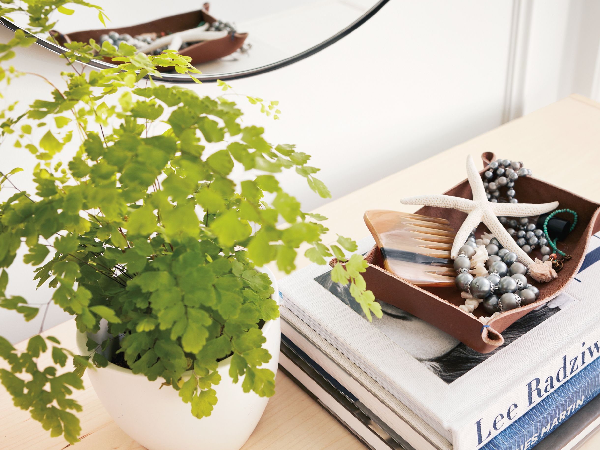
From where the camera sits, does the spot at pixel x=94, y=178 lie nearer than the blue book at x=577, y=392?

Yes.

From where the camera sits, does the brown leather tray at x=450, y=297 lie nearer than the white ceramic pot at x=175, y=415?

No.

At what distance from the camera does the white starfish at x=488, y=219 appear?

69.0 centimeters.

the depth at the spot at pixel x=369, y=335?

61.3 centimeters.

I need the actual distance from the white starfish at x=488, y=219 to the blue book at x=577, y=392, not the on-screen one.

17.6 centimeters.

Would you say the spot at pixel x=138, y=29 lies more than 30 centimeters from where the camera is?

Yes.

